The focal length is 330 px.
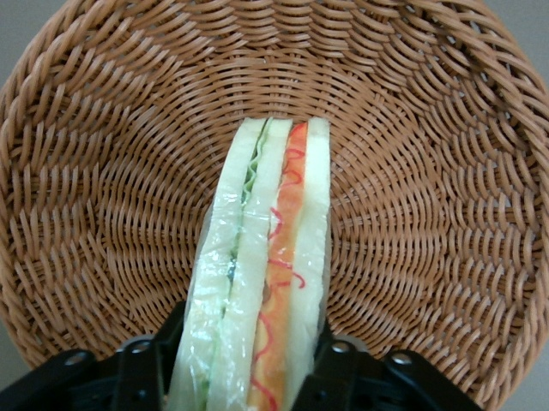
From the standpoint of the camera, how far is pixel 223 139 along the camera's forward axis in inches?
7.81

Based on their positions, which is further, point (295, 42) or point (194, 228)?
point (194, 228)

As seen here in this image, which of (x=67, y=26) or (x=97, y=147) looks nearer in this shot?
(x=67, y=26)

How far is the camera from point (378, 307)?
0.213 m

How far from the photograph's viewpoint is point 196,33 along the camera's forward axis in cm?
17.1

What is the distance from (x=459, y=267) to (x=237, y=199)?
0.143m

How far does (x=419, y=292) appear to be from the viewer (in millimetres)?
208

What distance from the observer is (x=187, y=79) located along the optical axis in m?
0.189

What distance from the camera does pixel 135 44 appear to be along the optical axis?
167 millimetres

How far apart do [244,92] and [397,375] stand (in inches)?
6.33

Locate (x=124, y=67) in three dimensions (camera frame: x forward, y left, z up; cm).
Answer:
(17.2, 7.9, 7.4)

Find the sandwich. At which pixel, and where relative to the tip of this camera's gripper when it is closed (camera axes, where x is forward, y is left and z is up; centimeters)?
(259, 283), offset (-3.8, -0.6, 2.5)

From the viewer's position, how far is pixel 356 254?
0.683ft

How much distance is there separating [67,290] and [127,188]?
7.1 cm

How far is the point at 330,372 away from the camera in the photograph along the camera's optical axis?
0.097 metres

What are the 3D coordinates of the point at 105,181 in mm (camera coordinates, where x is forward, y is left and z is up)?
(205, 106, 18)

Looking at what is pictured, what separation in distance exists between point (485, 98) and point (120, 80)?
184 millimetres

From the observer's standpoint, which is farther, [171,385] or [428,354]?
[428,354]
